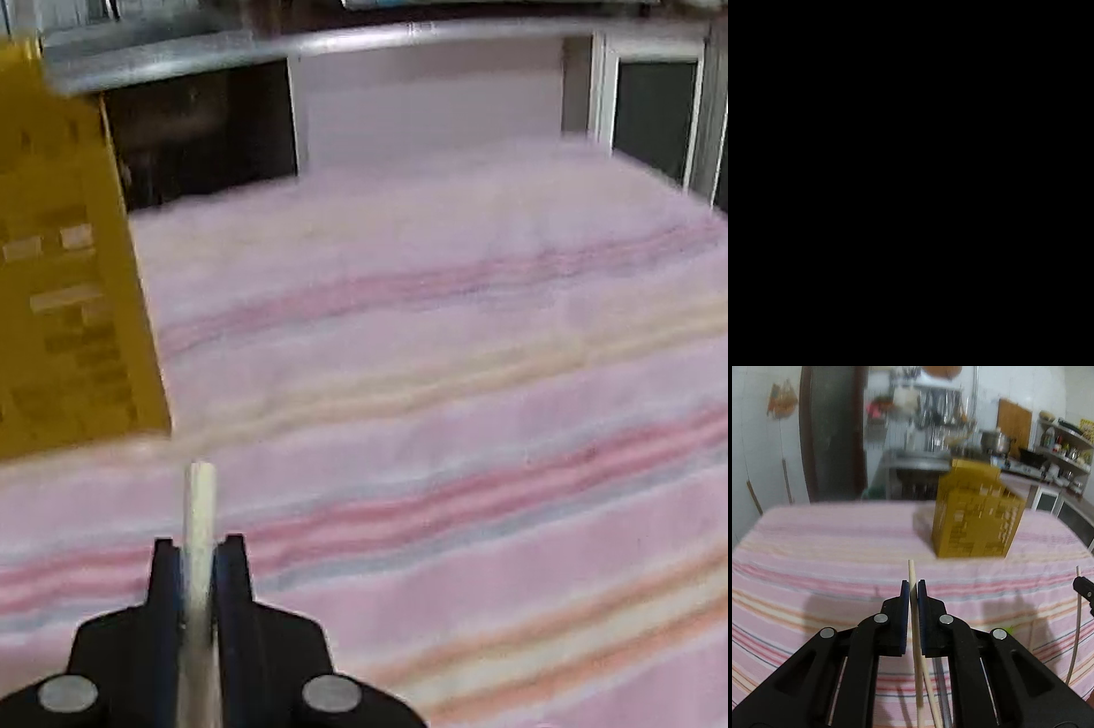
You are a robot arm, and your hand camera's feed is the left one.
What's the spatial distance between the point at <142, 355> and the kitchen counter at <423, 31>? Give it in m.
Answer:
Roughly 0.916 metres.
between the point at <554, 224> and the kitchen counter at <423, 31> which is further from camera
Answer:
The kitchen counter at <423, 31> lies farther out.
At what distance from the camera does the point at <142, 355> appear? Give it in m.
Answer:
Approximately 0.278 metres.
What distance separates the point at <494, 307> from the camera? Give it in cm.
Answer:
Somewhere near 36.8 centimetres.
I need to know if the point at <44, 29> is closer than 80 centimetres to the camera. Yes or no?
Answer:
No.
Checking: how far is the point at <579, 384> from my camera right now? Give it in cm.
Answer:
Roughly 31.7 centimetres from the viewpoint.
